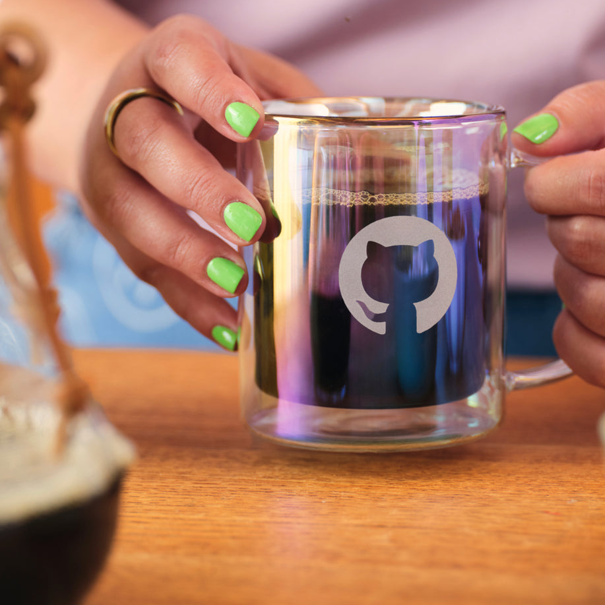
viewer distance to the spot at (580, 512): 0.447 meters
Euclidean distance the gold ring near (123, 103) to the iridescent glass mug near (377, 275): 0.117 meters
depth to the gold ring near (123, 103): 0.511 meters
